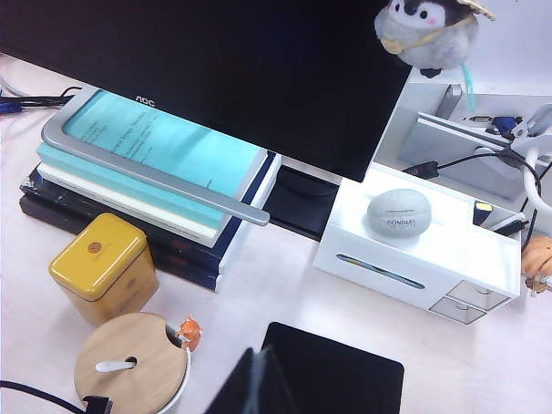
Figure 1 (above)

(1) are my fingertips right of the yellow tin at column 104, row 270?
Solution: yes
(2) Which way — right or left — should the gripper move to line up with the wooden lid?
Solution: left
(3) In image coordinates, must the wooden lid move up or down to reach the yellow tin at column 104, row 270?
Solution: up
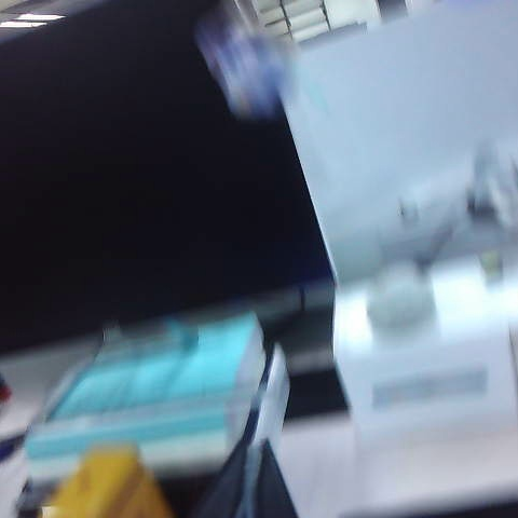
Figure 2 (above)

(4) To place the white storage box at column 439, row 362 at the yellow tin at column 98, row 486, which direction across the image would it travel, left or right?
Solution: left
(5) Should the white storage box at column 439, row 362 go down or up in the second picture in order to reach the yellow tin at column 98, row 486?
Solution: down
